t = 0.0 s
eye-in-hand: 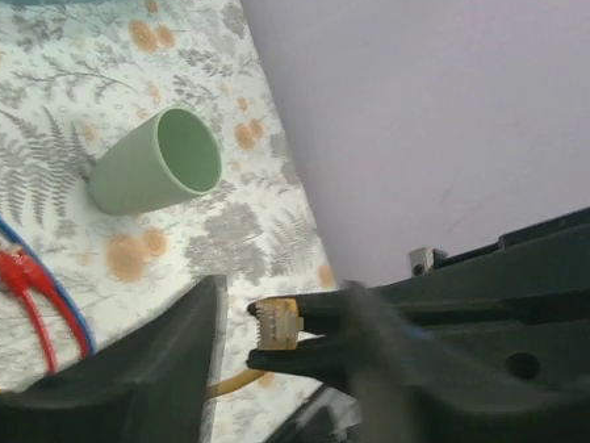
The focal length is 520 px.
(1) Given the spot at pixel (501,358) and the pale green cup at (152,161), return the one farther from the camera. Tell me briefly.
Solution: Looks like the pale green cup at (152,161).
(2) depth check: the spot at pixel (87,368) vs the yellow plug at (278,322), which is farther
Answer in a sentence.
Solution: That's the yellow plug at (278,322).
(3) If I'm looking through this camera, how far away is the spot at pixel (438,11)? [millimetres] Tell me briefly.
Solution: Somewhere near 708mm.
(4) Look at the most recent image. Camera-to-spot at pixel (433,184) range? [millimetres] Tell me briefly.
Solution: 748mm, roughly.
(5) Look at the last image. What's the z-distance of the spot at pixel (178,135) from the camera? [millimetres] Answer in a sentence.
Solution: Its depth is about 452mm.
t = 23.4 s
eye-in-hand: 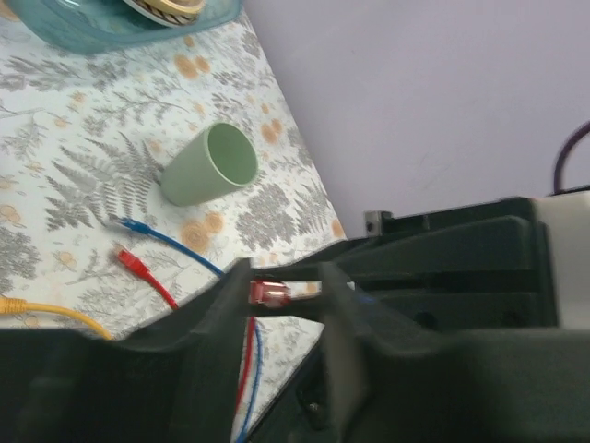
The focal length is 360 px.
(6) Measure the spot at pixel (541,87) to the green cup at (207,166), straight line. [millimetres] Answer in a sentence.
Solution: The distance is about 549mm.
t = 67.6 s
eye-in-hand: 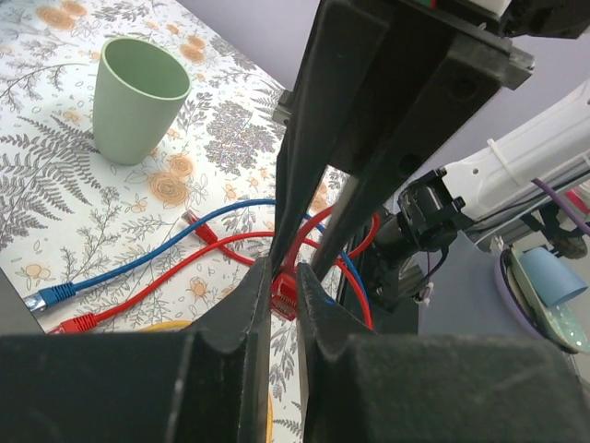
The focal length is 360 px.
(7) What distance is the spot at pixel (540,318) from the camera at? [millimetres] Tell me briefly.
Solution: Depth: 642mm.
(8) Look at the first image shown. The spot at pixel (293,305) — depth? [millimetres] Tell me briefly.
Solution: 158mm or so.
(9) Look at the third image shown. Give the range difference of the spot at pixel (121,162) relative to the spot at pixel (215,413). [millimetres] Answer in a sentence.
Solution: The gap is 317mm.
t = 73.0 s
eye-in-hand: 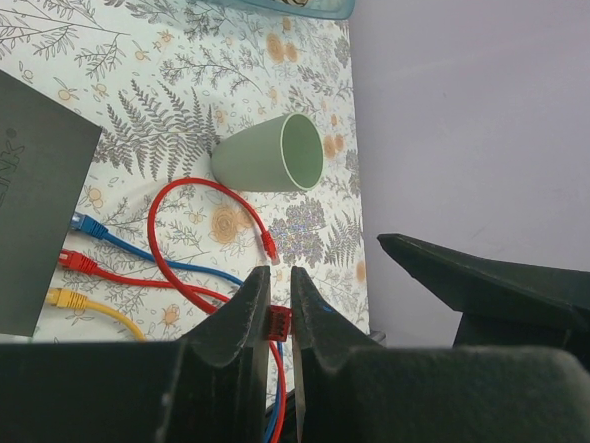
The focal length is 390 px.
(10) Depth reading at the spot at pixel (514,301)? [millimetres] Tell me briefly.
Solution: 166mm or so.
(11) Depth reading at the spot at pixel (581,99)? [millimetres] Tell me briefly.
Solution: 597mm from the camera.
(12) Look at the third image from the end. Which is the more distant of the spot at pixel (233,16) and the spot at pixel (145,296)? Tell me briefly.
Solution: The spot at pixel (233,16).
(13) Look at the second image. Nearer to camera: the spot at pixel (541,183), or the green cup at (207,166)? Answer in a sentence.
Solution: I'd say the green cup at (207,166).
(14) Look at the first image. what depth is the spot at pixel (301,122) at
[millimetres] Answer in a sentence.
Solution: It's roughly 820mm from the lens.
